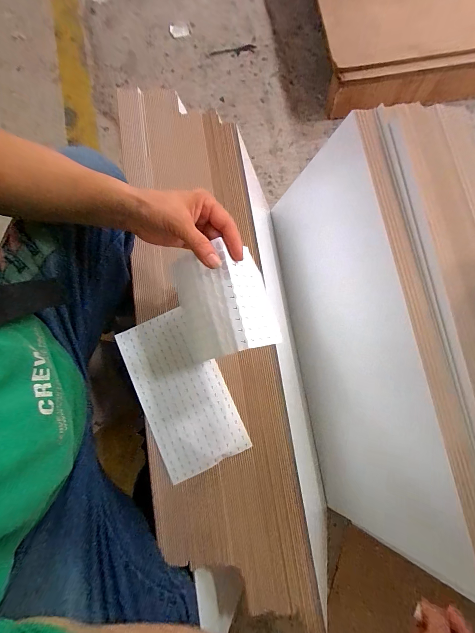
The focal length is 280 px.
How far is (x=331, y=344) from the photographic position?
78.8cm

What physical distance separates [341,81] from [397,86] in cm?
15.2

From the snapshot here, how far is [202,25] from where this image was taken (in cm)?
102.1

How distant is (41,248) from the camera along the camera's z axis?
14.31 inches

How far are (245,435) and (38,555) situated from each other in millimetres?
262

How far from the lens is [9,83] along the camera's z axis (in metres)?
0.951

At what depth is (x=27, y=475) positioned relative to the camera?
0.212 m

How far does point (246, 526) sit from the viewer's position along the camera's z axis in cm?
38.6

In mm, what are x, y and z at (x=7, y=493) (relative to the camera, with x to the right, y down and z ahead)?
(-159, 122, 193)

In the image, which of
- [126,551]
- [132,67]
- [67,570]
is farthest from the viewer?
[132,67]

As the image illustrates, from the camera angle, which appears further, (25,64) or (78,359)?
(25,64)

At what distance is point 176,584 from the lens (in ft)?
1.119

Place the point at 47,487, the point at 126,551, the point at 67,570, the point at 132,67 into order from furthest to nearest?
the point at 132,67 → the point at 126,551 → the point at 67,570 → the point at 47,487

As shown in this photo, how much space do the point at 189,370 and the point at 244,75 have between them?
3.356 ft

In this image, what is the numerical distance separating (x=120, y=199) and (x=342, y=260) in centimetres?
57.8

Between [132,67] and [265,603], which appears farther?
[132,67]

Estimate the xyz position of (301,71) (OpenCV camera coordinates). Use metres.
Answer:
(0.211, -0.809, 0.924)

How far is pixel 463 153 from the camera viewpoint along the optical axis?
47.2cm

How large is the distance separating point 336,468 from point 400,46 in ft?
4.539

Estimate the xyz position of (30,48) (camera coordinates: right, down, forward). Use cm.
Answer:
(-73.3, -94.9, 99.1)

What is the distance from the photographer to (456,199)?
1.546ft

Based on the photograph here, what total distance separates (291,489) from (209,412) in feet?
0.518

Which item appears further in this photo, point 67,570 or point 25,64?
point 25,64
